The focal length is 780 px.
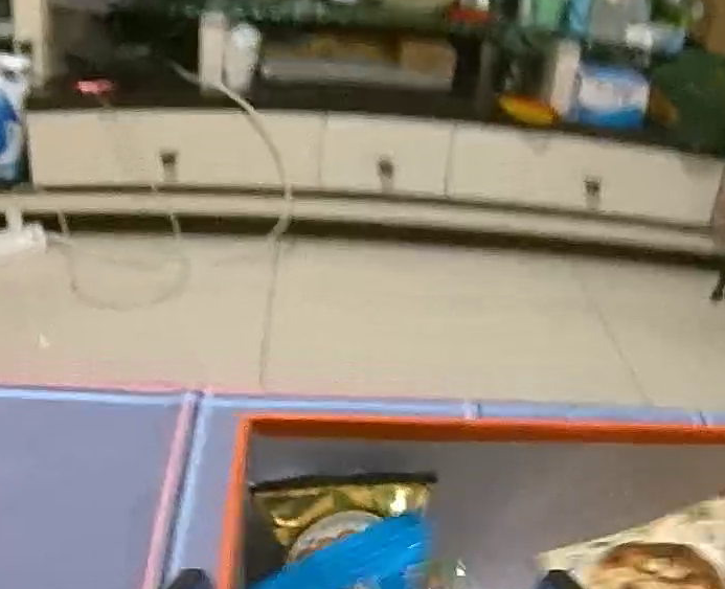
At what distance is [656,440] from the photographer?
0.283 m

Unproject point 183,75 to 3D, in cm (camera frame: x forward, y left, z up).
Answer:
(148.1, 35.1, 43.9)

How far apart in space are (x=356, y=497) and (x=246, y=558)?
1.79 inches

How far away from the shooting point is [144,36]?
60.58 inches

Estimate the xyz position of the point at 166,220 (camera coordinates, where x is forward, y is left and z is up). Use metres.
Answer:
(1.524, 0.388, 0.154)

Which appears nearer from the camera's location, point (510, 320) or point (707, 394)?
point (707, 394)

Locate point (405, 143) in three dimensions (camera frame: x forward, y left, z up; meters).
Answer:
(1.433, -0.078, 0.281)

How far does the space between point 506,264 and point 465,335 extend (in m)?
0.284

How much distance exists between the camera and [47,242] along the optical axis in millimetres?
1447

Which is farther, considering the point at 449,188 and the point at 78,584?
the point at 449,188

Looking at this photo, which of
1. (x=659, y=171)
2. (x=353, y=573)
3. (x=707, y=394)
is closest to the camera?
(x=353, y=573)

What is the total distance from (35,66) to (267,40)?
0.468 m

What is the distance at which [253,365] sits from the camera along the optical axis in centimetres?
117.7

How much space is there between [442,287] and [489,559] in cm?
111.7

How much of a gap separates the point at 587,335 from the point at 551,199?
0.308 meters

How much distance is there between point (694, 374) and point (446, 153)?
1.971 feet

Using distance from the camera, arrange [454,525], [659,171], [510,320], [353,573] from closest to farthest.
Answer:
[353,573] → [454,525] → [510,320] → [659,171]

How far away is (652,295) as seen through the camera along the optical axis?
146.7cm

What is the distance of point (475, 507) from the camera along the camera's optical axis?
293 millimetres

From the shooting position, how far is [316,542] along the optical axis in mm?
259

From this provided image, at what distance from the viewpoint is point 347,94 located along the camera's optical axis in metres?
1.449

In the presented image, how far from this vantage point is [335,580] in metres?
0.217

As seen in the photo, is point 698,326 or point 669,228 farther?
point 669,228
